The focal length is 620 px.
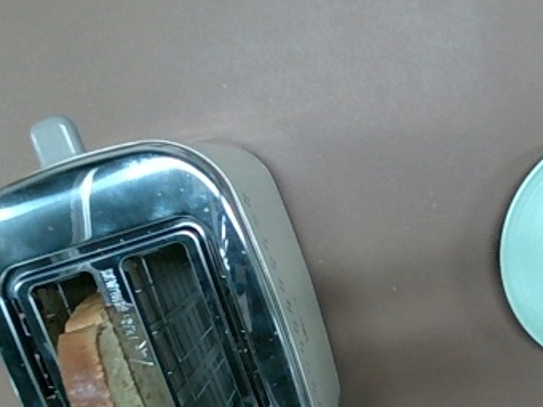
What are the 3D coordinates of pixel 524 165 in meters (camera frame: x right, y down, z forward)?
(0.202, -0.032, 0.479)

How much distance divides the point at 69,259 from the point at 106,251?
0.066 feet

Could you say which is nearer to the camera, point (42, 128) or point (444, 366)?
point (42, 128)

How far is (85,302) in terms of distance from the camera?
34.7 centimetres

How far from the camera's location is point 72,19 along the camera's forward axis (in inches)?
20.31

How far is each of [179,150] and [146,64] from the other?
20.5 centimetres

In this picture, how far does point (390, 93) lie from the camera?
48.8 centimetres

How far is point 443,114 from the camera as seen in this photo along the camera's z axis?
48.4 centimetres

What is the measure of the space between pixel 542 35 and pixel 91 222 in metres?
0.357

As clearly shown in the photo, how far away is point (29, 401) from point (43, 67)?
0.279 meters

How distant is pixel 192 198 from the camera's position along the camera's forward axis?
0.325 m

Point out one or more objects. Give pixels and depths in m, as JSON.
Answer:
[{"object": "chrome two-slot toaster", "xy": [162, 371], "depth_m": 0.347}]

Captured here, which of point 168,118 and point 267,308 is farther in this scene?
point 168,118

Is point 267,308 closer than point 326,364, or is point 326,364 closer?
point 267,308

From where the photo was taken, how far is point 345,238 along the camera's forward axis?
1.650ft

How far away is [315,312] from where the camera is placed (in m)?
0.466

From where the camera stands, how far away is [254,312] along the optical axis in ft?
1.084

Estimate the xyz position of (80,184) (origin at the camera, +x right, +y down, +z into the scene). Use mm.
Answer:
(-95, -9, 333)
